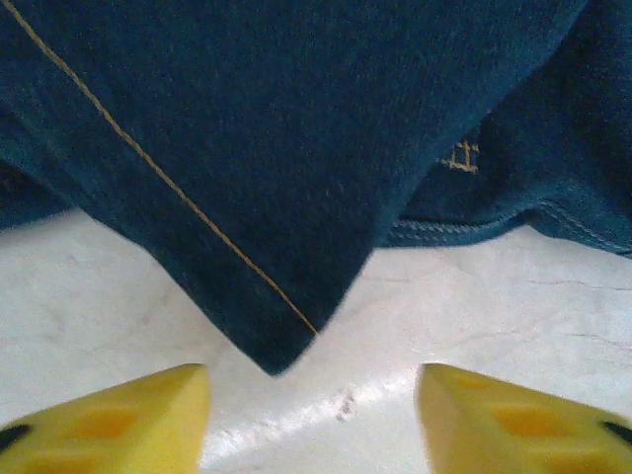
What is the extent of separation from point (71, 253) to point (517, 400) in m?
0.129

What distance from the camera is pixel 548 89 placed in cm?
12.9

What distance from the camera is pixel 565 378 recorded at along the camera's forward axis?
17.2 cm

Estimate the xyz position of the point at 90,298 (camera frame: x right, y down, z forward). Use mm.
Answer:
(-71, 20, 125)

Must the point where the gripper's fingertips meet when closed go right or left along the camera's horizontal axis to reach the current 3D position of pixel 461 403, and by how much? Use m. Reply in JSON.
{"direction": "right", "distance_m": 0.027}

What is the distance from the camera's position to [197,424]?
0.086m

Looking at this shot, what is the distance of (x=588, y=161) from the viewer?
0.422 feet

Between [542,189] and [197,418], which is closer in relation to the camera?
[197,418]

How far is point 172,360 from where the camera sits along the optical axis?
13.1cm

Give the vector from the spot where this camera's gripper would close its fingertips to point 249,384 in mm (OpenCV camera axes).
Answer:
(-23, 17, 45)

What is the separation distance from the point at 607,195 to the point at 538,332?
67mm

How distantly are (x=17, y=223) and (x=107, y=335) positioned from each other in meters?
0.043

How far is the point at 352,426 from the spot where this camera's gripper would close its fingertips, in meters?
0.068

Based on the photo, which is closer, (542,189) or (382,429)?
(542,189)

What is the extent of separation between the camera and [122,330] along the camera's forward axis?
12.7 cm

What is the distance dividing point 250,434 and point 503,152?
131mm

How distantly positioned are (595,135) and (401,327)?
0.094m

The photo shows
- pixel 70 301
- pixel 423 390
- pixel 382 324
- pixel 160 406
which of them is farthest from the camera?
pixel 382 324

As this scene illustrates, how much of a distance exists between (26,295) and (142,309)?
35 millimetres

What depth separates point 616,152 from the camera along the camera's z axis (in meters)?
0.126

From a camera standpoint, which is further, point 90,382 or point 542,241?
point 542,241

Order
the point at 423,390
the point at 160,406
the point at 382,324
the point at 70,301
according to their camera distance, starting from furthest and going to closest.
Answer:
the point at 382,324 → the point at 70,301 → the point at 423,390 → the point at 160,406

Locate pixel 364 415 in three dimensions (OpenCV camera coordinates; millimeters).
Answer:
(21, 68, 149)

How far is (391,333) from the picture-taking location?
15.1 cm

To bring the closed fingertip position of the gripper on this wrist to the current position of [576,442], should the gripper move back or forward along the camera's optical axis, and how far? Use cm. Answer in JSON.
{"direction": "back", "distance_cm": 3.5}

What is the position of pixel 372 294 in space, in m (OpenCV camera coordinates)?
(0.024, 0.022, 0.148)

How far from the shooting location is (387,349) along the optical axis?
0.493 ft
